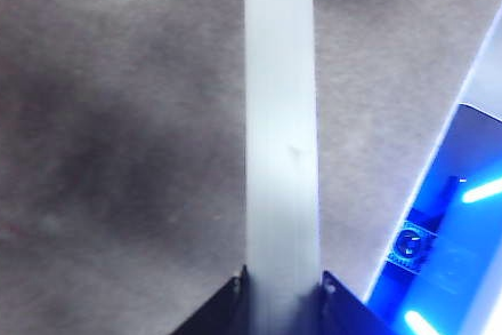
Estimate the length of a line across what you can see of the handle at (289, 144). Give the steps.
True size ~ 1.6 cm
Edge pixels: (246, 144), (316, 144)
Apparent size = 316 - 246 = 70 px
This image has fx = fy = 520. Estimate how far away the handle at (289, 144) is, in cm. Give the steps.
Depth = focal length * true size / apparent size = 520 * 1.6 / 70 = 11.9 cm
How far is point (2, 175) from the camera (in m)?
0.220
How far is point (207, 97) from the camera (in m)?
0.225
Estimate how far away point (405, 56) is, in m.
0.230
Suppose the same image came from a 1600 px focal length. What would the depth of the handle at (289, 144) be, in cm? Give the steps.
Depth = focal length * true size / apparent size = 1600 * 1.6 / 70 = 36.6 cm
